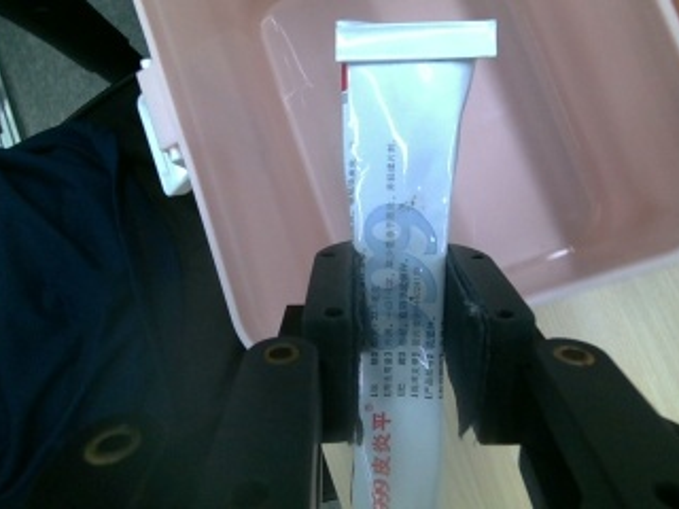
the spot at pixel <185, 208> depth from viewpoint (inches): 15.5
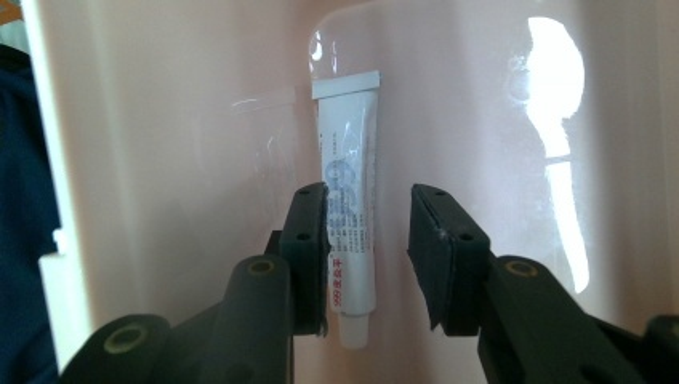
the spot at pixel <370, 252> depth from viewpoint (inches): 6.4
